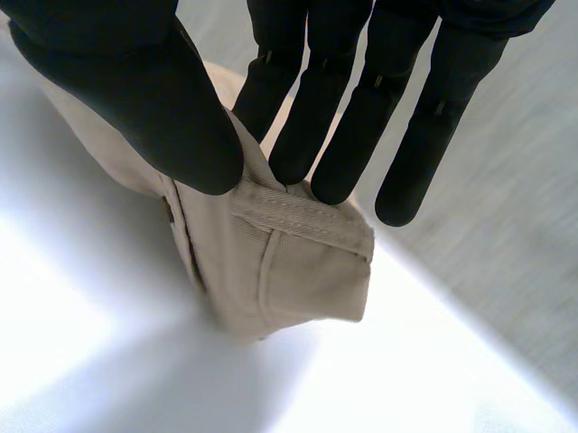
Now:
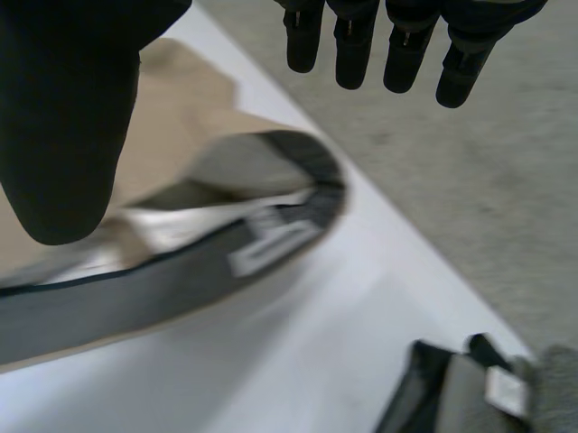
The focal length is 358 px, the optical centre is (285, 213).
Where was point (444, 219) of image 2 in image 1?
[513, 316]
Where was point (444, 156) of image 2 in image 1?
[505, 245]
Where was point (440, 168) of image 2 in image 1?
[501, 258]
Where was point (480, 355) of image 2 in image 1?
out of view
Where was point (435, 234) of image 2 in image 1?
[503, 333]
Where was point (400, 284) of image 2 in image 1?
[494, 405]
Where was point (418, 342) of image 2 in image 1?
out of view
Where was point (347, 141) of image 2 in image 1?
[391, 230]
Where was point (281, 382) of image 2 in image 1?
out of view
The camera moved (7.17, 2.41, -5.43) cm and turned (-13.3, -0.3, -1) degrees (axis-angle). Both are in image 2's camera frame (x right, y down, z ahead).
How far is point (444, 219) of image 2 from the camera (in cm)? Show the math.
In image 1: (513, 316)
Lens distortion: small
Corrected for the turn = (513, 316) rotated by (13.3, 0.3, 1) degrees = (506, 234)
Disparity in x = 506 - 444 = 62 px
Pixels from centre = 506 - 285 = 221 px
Depth = (focal length · move right - pixels from centre · move ahead) / disparity = (358 · 7.17 - 221 · (-5.43)) / 62 = (2566.86 - (-1200.03)) / 62 = 3766.89 / 62 = 60.8 cm
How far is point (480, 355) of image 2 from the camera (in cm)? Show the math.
In image 1: out of view, so can't triangulate
Depth ≈ 32.4 cm
